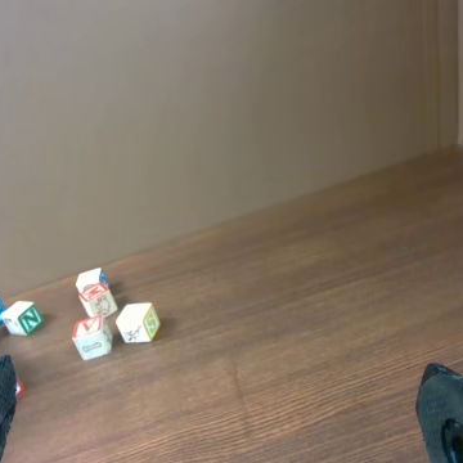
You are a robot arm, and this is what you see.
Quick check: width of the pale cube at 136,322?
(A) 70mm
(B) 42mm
(B)
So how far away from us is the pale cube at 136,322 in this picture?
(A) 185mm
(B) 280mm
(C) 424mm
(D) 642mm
(C)
